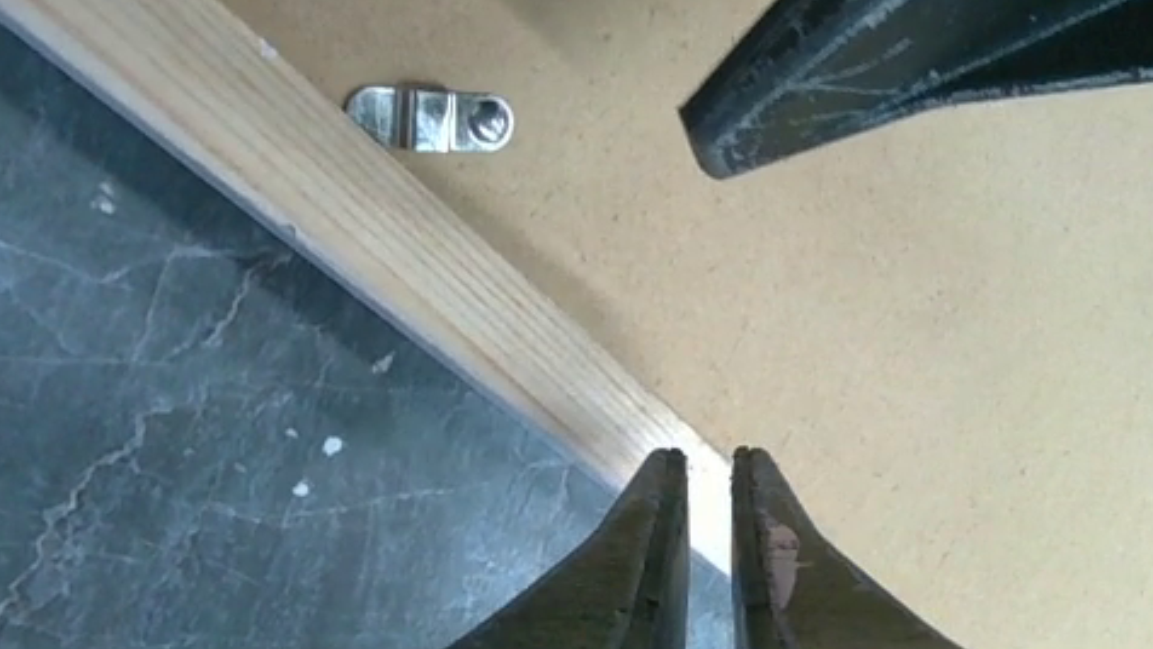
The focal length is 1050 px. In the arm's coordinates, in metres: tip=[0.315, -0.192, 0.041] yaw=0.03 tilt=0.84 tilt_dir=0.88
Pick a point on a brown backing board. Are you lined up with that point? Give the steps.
Brown backing board: at (1025, 306)
Going straight down, the gripper lands at: (624, 426)
Gap right in the picture: about 0.110 m
Gap up in the picture: about 0.001 m
Picture right, in the arm's axes = (cos(yaw), sin(yaw)) = (cos(0.03), sin(0.03)) = (1.000, 0.030)
Picture up, in the arm's axes = (-sin(yaw), cos(yaw)) = (-0.030, 1.000)
Move = gap right * picture right + gap up * picture up = 0.110 * (1.000, 0.030) + 0.001 * (-0.030, 1.000) = (0.110, 0.004) m
Target = tip + move = (0.315, -0.192) + (0.110, 0.004) = (0.425, -0.188) m
Distance to move = sqrt(0.110^2 + 0.004^2) = 0.110 m
Lined up (within 0.02 m)? 0.110 >= 0.02, so no
